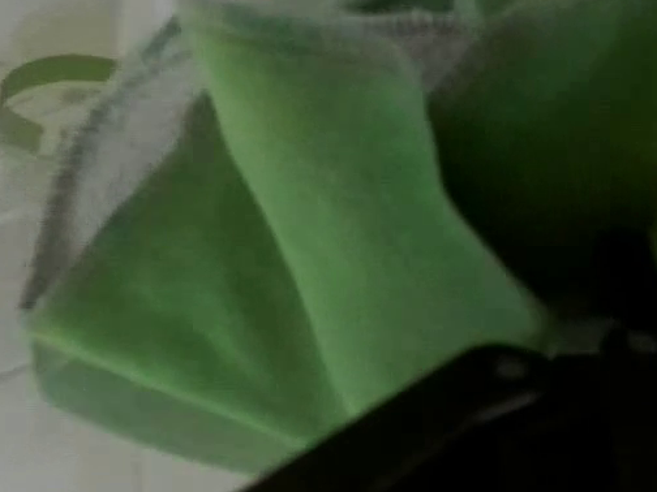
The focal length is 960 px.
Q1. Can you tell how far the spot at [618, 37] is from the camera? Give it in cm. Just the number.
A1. 13.3

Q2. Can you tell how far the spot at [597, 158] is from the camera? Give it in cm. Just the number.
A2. 14.5

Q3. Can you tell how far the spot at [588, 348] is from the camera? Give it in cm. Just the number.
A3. 14.6

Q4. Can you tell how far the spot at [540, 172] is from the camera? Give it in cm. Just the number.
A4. 14.8

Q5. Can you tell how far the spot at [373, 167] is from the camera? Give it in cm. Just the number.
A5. 13.5

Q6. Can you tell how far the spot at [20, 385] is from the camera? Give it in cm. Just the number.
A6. 52.7

